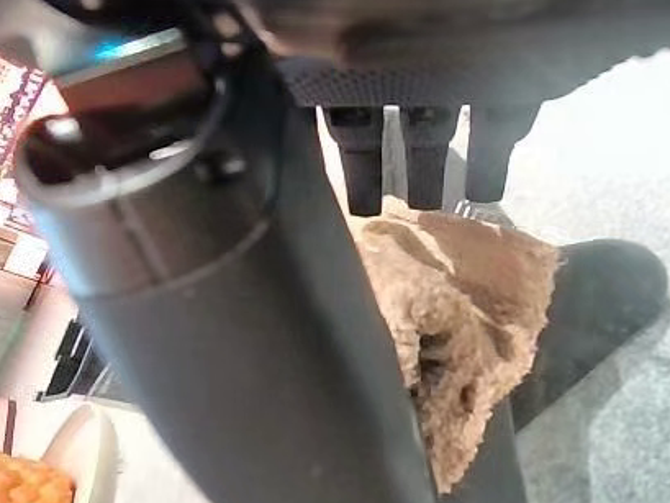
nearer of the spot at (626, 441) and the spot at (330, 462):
the spot at (330, 462)
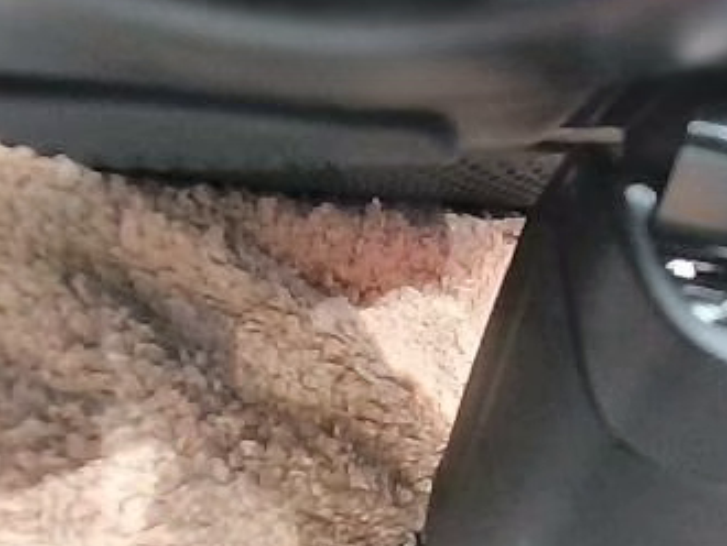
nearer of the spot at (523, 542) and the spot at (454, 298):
the spot at (523, 542)
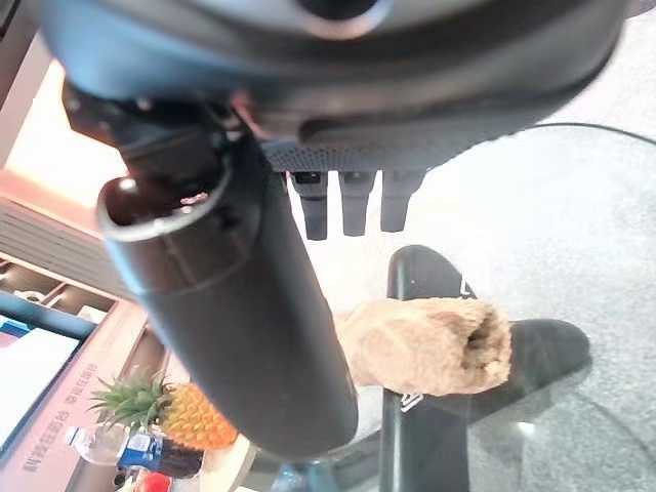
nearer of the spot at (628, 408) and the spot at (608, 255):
the spot at (628, 408)
